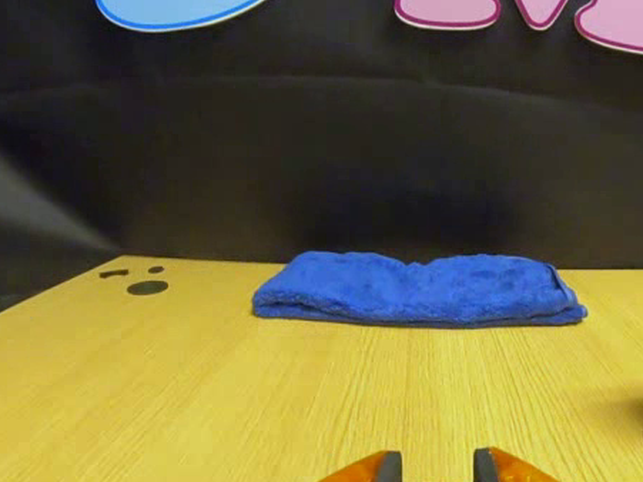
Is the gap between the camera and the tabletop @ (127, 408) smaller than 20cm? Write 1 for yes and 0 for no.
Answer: 0
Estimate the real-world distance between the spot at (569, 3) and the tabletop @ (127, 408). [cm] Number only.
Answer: 65.7
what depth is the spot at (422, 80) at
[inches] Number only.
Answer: 19.8
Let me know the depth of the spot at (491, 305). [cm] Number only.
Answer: 45.0
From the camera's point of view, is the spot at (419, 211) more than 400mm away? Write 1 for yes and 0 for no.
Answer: 1
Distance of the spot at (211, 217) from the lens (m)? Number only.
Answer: 0.642
